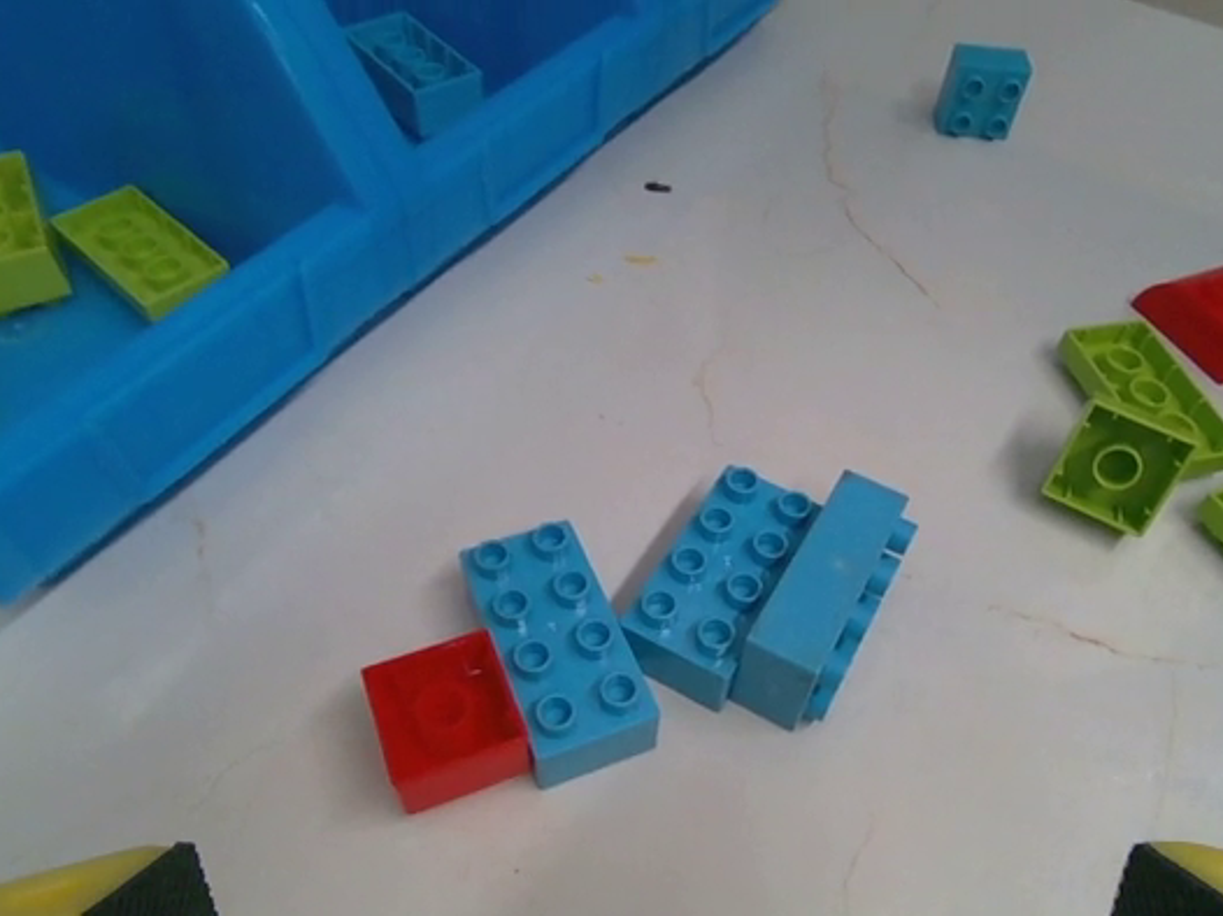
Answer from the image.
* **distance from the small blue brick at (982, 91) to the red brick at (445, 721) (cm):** 35.9
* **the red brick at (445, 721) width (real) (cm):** 3.1
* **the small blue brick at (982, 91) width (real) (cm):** 3.5
